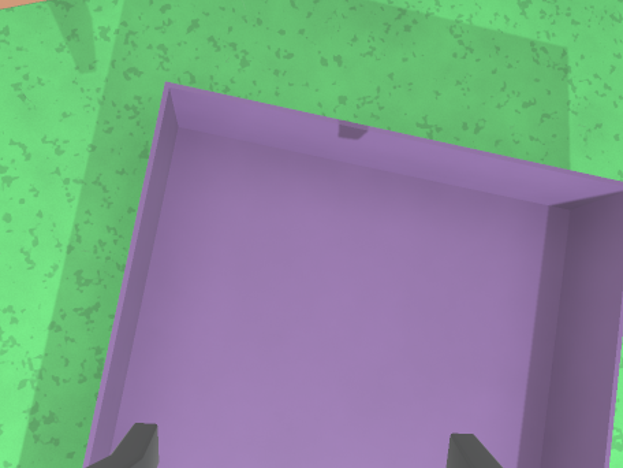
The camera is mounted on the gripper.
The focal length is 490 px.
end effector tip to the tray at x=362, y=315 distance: 0.12 meters
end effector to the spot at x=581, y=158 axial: 0.16 meters
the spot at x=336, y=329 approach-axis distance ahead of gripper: 0.11 meters
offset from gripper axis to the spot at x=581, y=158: right by 0.18 meters, up by 0.10 meters
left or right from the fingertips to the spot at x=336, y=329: right
